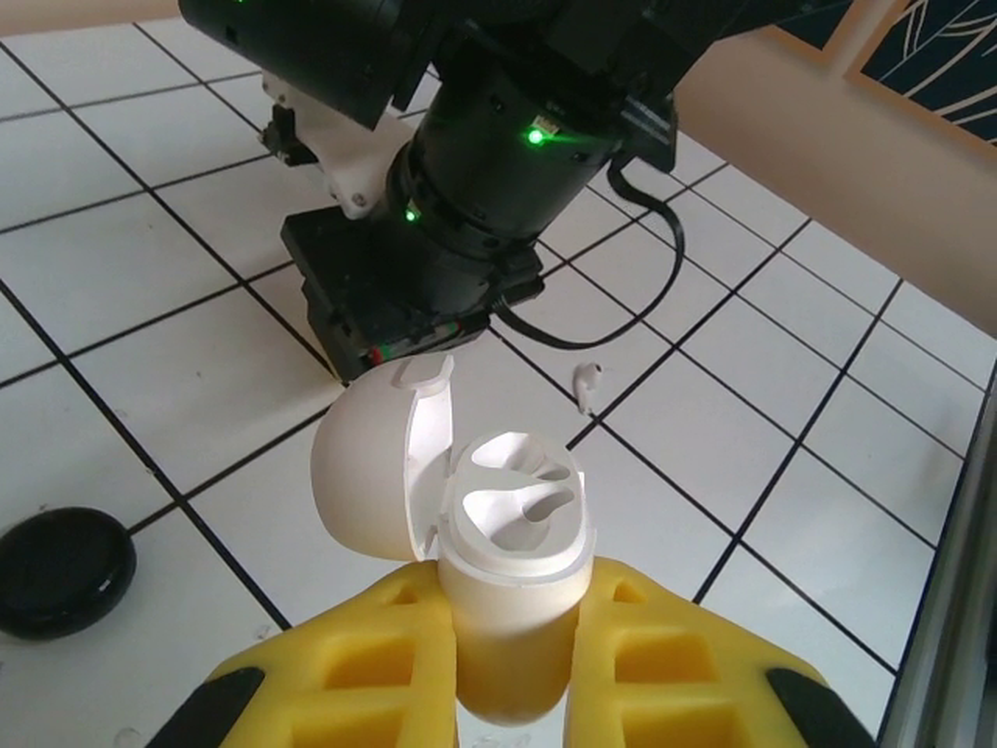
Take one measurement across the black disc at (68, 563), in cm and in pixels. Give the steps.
Actual size ≈ 4.9 cm
Opposite edges: (68, 507), (68, 635)
Size in pixels = 635 − 507 = 128 px
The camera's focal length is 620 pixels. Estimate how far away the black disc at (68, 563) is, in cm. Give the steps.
Distance from the camera = focal length × actual size / size in pixels = 620 × 4.9 / 128 = 23.7 cm
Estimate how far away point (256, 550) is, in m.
0.267
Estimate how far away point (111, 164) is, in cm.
39.3
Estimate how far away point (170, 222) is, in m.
0.374
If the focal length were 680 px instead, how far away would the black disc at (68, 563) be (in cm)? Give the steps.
Distance from the camera = focal length × actual size / size in pixels = 680 × 4.9 / 128 = 26.0 cm
